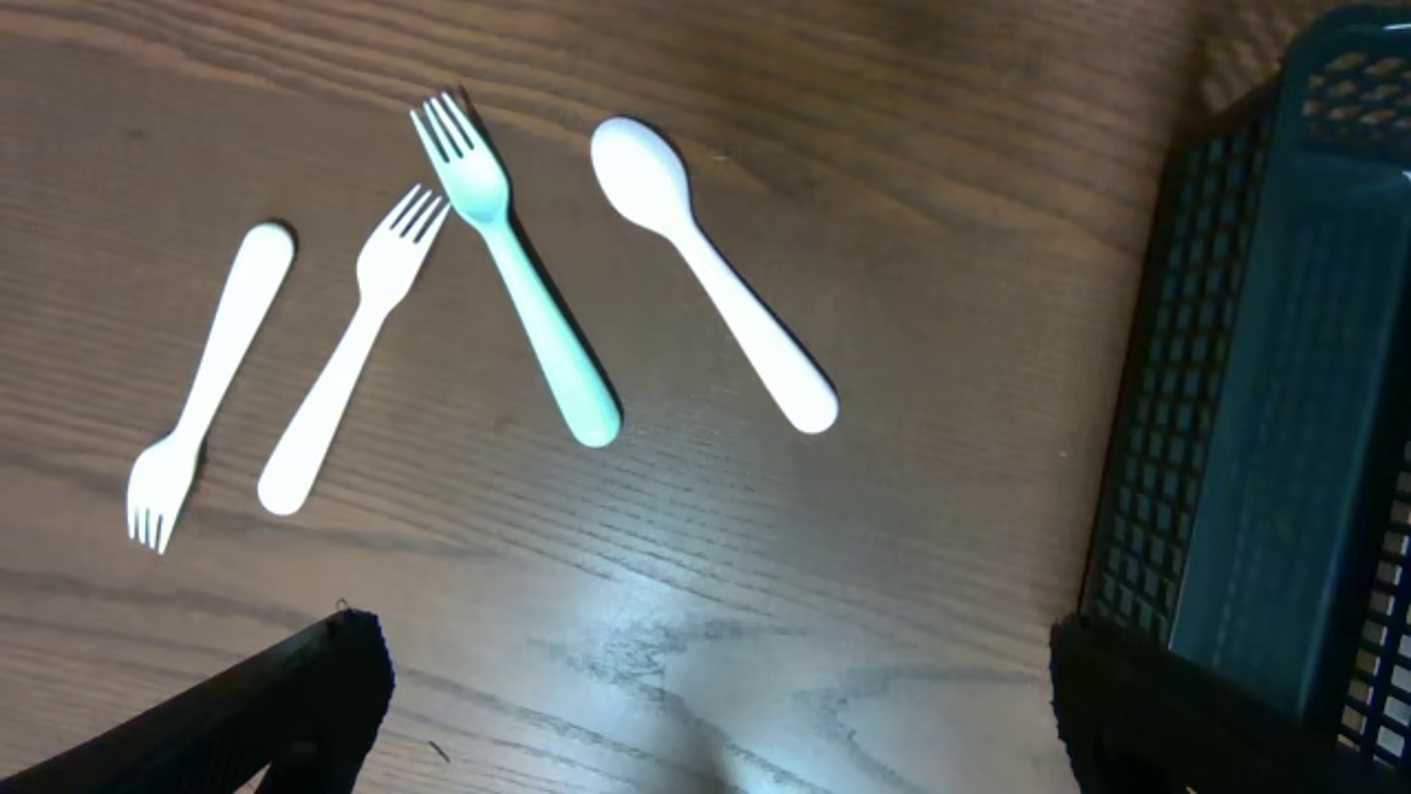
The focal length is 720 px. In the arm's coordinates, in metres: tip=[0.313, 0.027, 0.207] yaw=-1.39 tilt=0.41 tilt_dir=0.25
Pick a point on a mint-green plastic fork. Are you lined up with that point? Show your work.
Mint-green plastic fork: at (457, 151)
Spot straight below the gripper: (723, 451)
Error right in the picture ≈ -0.116 m
Error up in the picture ≈ 0.128 m
Picture right, in the arm's axes = (cos(yaw), sin(yaw)) = (cos(-1.39), sin(-1.39)) = (0.180, -0.984)
Picture up, in the arm's axes = (-sin(yaw), cos(yaw)) = (0.984, 0.180)
Move = error right × picture right + error up × picture up = -0.116 × (0.180, -0.984) + 0.128 × (0.984, 0.180) = (0.105, 0.137) m
Target = tip + move = (0.313, 0.027) + (0.105, 0.137) = (0.418, 0.164) m
Length of the move = √(0.105² + 0.137²) = 0.173 m
Lined up (within 0.02 m)? 0.173 ≥ 0.02, so no
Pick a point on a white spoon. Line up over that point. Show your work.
White spoon: at (640, 166)
Spot straight below the gripper: (723, 451)
Error right in the picture ≈ -0.037 m
Error up in the picture ≈ 0.122 m
Picture right, in the arm's axes = (cos(yaw), sin(yaw)) = (cos(-1.39), sin(-1.39)) = (0.180, -0.984)
Picture up, in the arm's axes = (-sin(yaw), cos(yaw)) = (0.984, 0.180)
Move = error right × picture right + error up × picture up = -0.037 × (0.180, -0.984) + 0.122 × (0.984, 0.180) = (0.113, 0.058) m
Target = tip + move = (0.313, 0.027) + (0.113, 0.058) = (0.426, 0.085) m
Length of the move = √(0.113² + 0.058²) = 0.127 m
Lined up before moving (within 0.02 m)? 0.127 ≥ 0.02, so no
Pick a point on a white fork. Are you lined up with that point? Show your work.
White fork: at (400, 243)
Spot straight below the gripper: (723, 451)
Error right in the picture ≈ -0.141 m
Error up in the picture ≈ 0.089 m
Picture right, in the arm's axes = (cos(yaw), sin(yaw)) = (cos(-1.39), sin(-1.39)) = (0.180, -0.984)
Picture up, in the arm's axes = (-sin(yaw), cos(yaw)) = (0.984, 0.180)
Move = error right × picture right + error up × picture up = -0.141 × (0.180, -0.984) + 0.089 × (0.984, 0.180) = (0.062, 0.155) m
Target = tip + move = (0.313, 0.027) + (0.062, 0.155) = (0.375, 0.182) m
Length of the move = √(0.062² + 0.155²) = 0.167 m
Lined up (within 0.02 m)? 0.167 ≥ 0.02, so no
